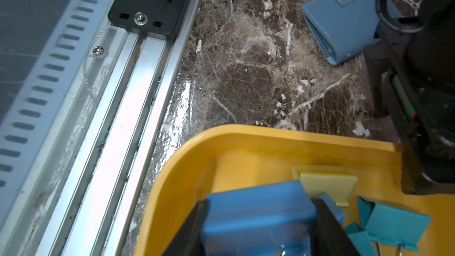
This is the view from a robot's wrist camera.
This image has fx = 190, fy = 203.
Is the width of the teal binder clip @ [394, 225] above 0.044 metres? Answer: No
